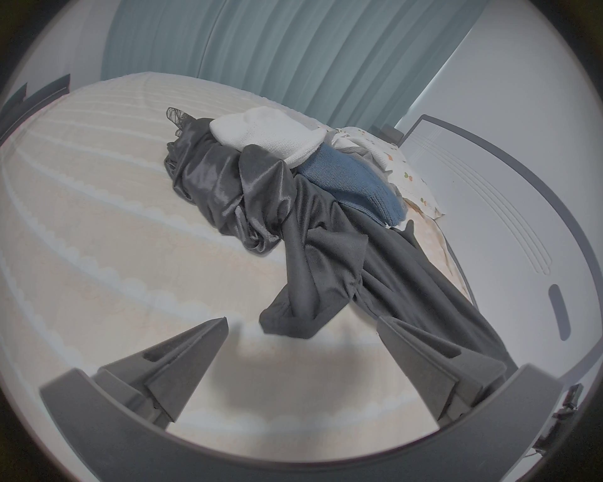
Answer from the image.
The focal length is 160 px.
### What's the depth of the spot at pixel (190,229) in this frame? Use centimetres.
15 centimetres

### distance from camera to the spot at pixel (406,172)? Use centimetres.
53 centimetres

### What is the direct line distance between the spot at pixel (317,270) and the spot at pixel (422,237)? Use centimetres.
47 centimetres

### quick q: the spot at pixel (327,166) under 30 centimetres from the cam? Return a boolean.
true

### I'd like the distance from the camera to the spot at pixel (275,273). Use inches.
6 inches

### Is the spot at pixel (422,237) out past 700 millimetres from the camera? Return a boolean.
false

